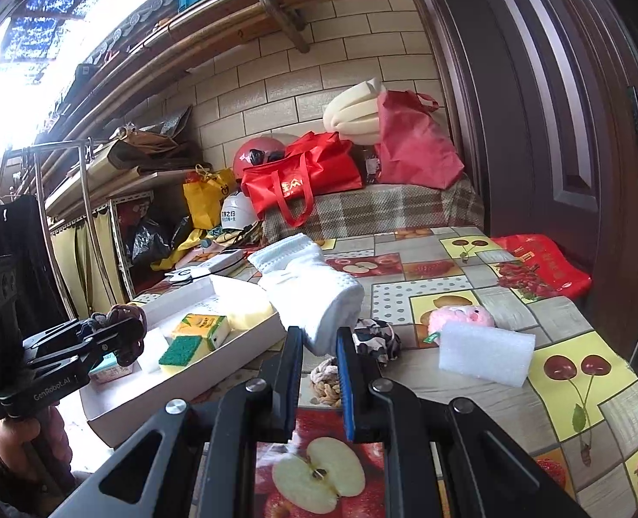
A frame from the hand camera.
farther from camera (pixel (157, 458) vs pixel (219, 100)): Pixel (219, 100).
range pixel (283, 261) to pixel (390, 398): 10 centimeters.
pixel (387, 174) z-depth: 80 centimeters.
pixel (124, 207) depth: 103 centimeters.
camera range to pixel (429, 345): 26 centimeters.
pixel (390, 398) depth (from camera): 7 centimeters.
